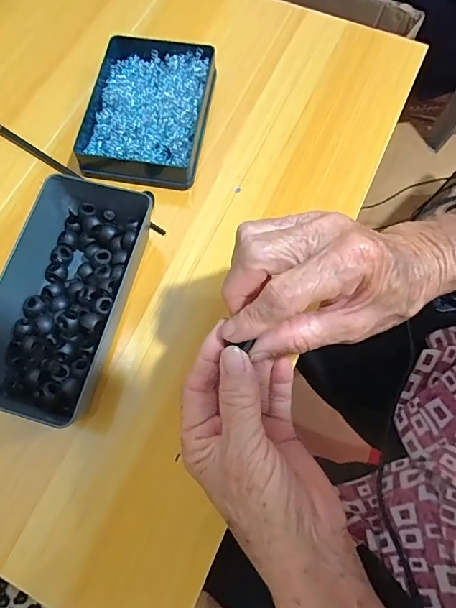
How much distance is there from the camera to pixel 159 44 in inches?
15.96

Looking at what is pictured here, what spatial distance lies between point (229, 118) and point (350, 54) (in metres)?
0.157

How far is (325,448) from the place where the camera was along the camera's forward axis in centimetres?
78.5

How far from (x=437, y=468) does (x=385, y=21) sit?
2.444 feet

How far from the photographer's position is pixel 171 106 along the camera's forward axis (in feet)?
1.265

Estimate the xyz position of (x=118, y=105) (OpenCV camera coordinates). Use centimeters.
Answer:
(-10.5, -18.9, 38.8)

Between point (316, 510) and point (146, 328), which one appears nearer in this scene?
point (316, 510)

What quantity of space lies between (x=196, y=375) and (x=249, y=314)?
0.054 m

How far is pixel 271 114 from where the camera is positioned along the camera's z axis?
1.345 ft

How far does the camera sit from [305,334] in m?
0.239

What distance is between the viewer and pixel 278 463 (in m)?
0.226

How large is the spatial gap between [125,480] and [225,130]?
12.82 inches

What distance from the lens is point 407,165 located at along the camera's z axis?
3.306ft

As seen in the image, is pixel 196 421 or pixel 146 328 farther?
pixel 146 328

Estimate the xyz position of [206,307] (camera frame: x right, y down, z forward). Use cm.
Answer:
(-1.9, 0.2, 34.8)

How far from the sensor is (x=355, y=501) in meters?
0.397

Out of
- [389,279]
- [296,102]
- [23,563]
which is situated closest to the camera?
[389,279]

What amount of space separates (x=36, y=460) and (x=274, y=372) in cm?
19.2

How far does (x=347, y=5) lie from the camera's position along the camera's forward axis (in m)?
0.736

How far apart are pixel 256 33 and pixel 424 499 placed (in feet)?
1.547

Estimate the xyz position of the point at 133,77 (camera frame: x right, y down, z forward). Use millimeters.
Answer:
(-94, -223, 403)

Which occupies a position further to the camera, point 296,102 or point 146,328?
point 296,102

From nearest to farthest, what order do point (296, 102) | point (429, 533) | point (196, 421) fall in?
point (196, 421), point (429, 533), point (296, 102)
